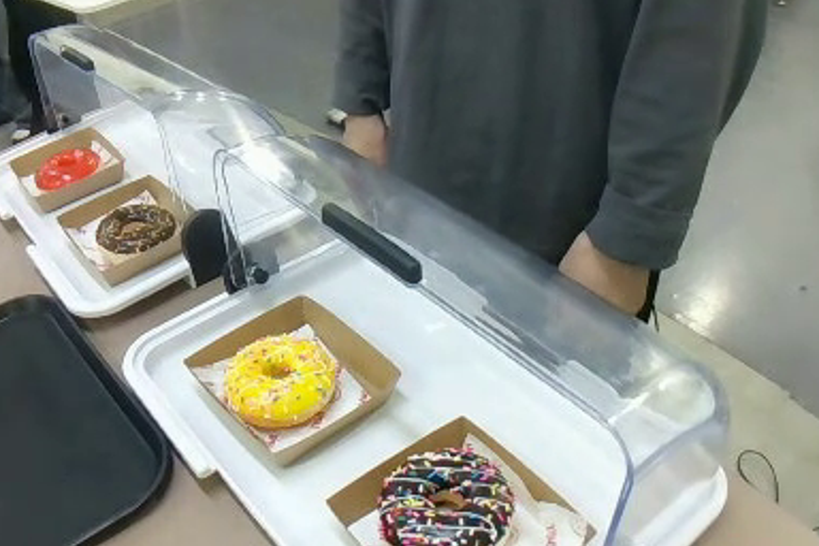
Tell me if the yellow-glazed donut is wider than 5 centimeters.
Yes
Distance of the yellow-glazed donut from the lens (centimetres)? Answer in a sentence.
From the viewpoint of this photo, the yellow-glazed donut is 61.8 centimeters away.
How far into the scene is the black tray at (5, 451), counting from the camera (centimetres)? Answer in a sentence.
The black tray at (5, 451) is at a depth of 63.7 centimeters.
